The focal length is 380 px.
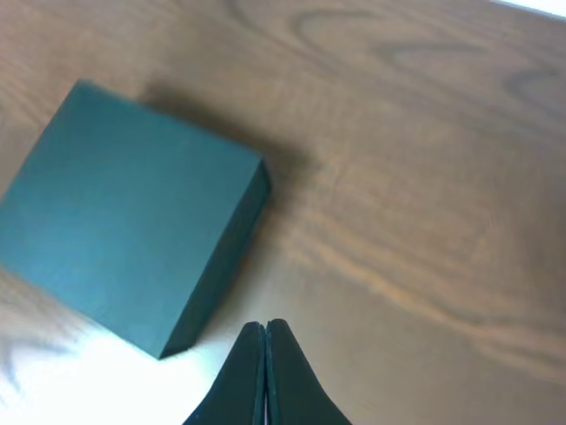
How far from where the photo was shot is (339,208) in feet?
1.264

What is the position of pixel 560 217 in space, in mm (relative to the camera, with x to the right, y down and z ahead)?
(255, 5, 365)

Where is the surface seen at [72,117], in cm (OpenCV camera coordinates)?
(-19.6, -8.8, 34.2)

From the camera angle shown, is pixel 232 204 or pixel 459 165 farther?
pixel 459 165

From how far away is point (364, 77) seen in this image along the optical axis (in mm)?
418

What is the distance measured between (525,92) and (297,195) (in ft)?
0.828

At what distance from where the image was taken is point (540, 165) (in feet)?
1.244

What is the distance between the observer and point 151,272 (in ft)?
0.983

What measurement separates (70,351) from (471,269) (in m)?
0.398

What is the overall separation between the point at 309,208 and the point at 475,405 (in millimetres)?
224

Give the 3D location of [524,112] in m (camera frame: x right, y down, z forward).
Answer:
(0.240, -0.099, 0.394)

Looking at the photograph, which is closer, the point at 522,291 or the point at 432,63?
the point at 522,291

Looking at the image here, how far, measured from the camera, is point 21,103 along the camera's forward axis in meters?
0.451

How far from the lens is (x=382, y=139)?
1.309 ft

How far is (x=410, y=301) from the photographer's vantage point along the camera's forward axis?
35.8cm

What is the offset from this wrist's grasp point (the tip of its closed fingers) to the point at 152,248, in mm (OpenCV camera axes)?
(-100, -5, 209)

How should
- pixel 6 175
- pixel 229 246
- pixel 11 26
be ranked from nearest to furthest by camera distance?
pixel 229 246 → pixel 6 175 → pixel 11 26

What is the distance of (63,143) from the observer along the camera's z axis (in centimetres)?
33.6

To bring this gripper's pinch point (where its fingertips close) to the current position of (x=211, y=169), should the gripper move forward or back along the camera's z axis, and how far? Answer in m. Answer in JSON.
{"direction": "forward", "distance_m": 0.222}

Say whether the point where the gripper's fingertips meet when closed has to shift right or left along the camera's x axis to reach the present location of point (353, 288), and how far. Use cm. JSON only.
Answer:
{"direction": "right", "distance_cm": 7.2}

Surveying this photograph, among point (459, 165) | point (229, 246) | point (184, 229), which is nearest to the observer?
point (184, 229)

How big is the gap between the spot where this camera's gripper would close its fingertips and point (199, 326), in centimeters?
27.8

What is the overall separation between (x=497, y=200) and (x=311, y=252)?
0.182 metres

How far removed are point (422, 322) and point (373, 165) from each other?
0.512 ft

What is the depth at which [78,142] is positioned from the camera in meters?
0.334

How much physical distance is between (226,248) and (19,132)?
319 mm

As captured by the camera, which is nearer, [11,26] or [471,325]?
[471,325]
